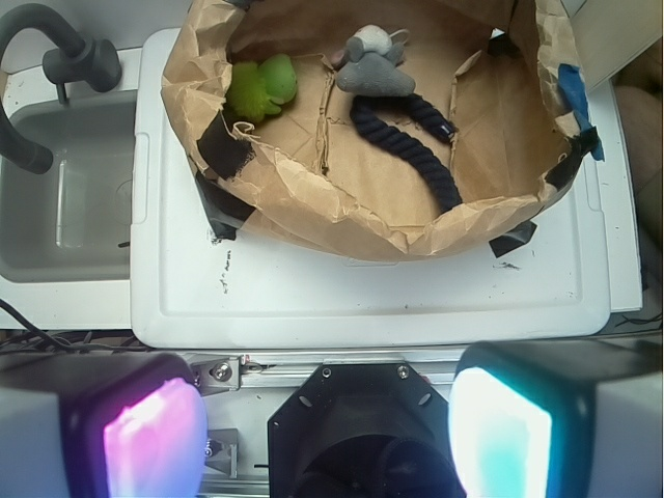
Pixel (562, 127) and the green plush toy at (260, 86): which one is nearer to the camera? Answer: It looks like pixel (562, 127) is nearer.
Looking at this photo, is pixel (322, 190) or pixel (270, 291) farther from where the picture was taken? Answer: I think pixel (270, 291).
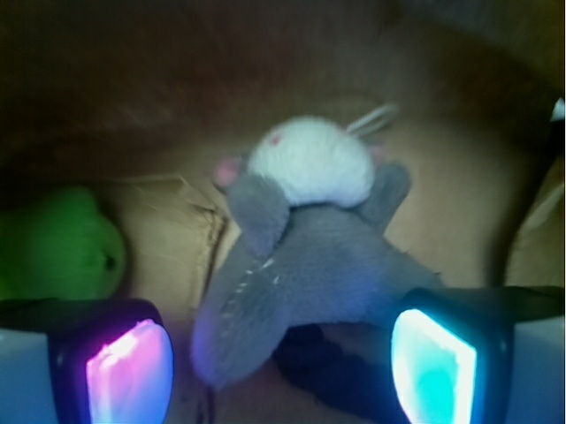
The gray animal at (301, 256) and the bag at (460, 203): which one is nearer to the camera? Answer: It looks like the gray animal is nearer.
Looking at this photo, is pixel (194, 53) or pixel (493, 210) farther from where the picture was taken? Answer: I think pixel (493, 210).
